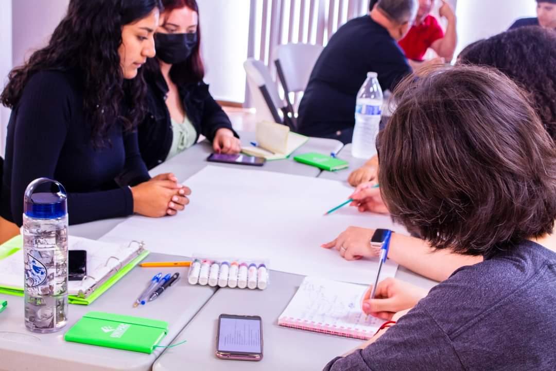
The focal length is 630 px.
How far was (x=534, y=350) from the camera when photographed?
74 cm

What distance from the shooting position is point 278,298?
3.79ft

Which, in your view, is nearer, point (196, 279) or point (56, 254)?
point (56, 254)

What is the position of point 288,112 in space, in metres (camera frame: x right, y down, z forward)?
(0.06, -0.44, 3.79)

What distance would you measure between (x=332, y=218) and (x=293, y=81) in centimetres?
214

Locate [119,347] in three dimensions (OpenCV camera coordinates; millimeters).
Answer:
(-236, 240, 943)

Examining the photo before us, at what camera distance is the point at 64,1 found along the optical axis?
3.90 metres

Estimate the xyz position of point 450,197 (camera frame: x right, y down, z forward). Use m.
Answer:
(0.21, 0.01, 0.77)

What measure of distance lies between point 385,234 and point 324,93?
1883 mm

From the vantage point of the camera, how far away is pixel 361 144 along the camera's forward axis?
7.52 feet

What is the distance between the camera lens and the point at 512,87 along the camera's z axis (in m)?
0.82

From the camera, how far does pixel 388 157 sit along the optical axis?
2.66 ft

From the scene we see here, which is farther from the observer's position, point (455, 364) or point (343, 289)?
point (343, 289)

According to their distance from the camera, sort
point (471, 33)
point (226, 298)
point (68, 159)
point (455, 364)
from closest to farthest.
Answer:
1. point (455, 364)
2. point (226, 298)
3. point (68, 159)
4. point (471, 33)

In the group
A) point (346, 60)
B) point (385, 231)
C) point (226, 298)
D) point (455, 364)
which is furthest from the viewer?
point (346, 60)

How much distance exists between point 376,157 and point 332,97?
1.08 metres

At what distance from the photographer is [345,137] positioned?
2980mm

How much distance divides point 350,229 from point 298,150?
952 millimetres

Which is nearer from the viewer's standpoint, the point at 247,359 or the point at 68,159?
the point at 247,359

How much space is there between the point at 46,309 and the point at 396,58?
2315mm

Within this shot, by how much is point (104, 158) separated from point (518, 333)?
50.8 inches

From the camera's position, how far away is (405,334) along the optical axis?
0.76m

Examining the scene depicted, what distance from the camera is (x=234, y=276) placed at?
119cm
